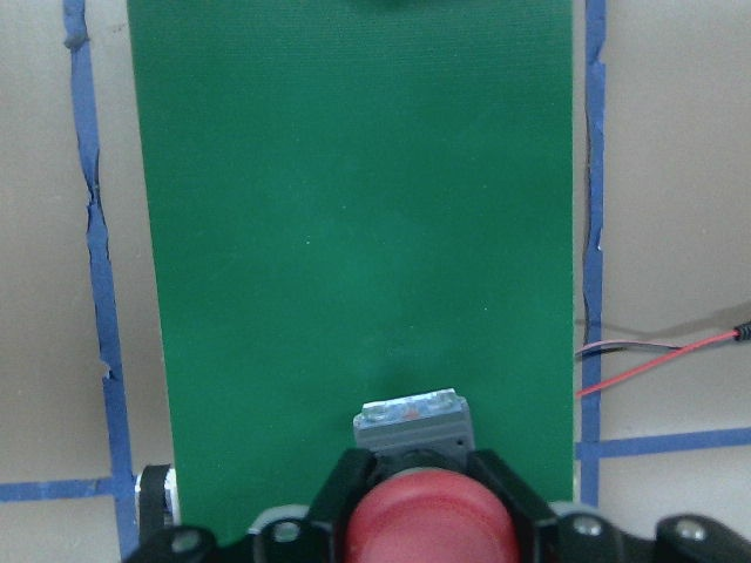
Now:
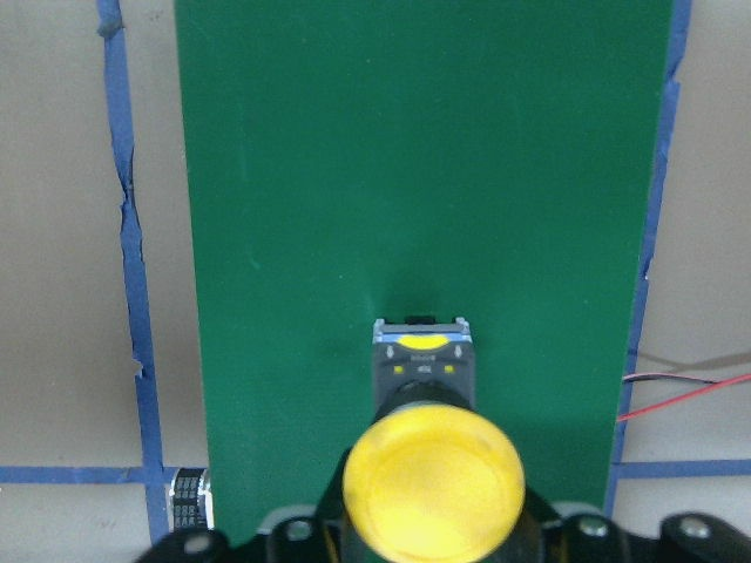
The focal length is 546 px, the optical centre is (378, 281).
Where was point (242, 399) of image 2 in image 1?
[201, 361]
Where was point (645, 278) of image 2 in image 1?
[599, 248]
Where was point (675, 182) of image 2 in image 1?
[613, 154]
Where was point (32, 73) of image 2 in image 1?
[2, 85]
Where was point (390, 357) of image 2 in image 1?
moved
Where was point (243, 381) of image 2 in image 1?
[201, 342]
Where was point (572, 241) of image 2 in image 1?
[508, 184]
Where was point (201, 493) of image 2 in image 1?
[167, 487]
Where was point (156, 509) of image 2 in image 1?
[127, 524]
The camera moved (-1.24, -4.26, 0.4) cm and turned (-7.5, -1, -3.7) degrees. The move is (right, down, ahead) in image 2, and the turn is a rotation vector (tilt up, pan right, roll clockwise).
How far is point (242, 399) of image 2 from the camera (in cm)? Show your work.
Match in image 1: (201, 361)
Lens distortion: small
Corrected for the turn = (201, 361) rotated by (7.5, 1, 3.7) degrees = (211, 278)
Parallax in y = 278 − 399 = -121 px
Pixels from centre = 278 − 281 = -3 px
Depth = (focal length × move down − pixels from centre × move ahead) / parallax = (546 × (-4.26) − (-3) × 0.4) / (-121) = (-2325.96 − (-1.2)) / (-121) = -2324.76 / (-121) = 19.2 cm
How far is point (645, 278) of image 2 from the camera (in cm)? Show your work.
Match in image 1: (599, 248)
Lens distortion: small
Corrected for the turn = (599, 248) rotated by (7.5, 1, 3.7) degrees = (618, 190)
Parallax in y = 190 − 278 = -88 px
Pixels from centre = 190 − 281 = -91 px
Depth = (focal length × move down − pixels from centre × move ahead) / parallax = (546 × (-4.26) − (-91) × 0.4) / (-88) = (-2325.96 − (-36.4)) / (-88) = -2289.56 / (-88) = 26.0 cm
